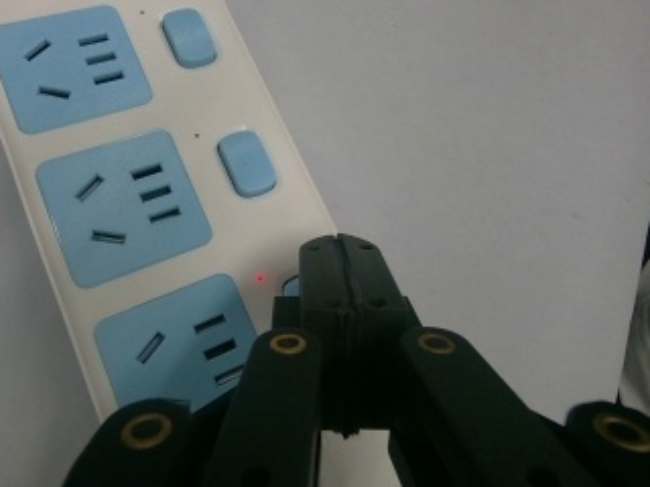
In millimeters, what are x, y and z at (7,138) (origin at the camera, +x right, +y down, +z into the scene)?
(-80, -26, 105)

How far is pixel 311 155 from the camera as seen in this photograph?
158 millimetres

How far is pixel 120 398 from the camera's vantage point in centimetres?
9.6

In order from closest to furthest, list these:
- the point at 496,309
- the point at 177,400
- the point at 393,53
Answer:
1. the point at 177,400
2. the point at 496,309
3. the point at 393,53

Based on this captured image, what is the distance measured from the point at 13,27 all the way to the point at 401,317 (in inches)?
4.96

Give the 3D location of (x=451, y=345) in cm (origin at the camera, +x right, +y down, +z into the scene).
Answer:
(2.0, 1.6, 7.2)

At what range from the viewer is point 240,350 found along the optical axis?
4.16 inches

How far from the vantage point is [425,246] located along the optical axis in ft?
0.525

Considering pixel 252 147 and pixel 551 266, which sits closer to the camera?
pixel 252 147

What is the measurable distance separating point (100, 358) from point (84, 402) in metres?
0.032

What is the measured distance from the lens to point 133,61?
11.9 centimetres

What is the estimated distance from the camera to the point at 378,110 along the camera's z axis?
0.563 ft

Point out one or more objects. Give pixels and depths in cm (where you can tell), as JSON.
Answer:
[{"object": "switch", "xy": [291, 285]}, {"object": "small red light", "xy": [258, 279], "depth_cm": 11.2}]

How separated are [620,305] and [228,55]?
0.168m

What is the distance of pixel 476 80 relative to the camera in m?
0.188

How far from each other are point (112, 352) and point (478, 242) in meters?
0.127

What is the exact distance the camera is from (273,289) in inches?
4.42

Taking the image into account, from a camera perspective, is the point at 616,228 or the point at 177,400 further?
the point at 616,228
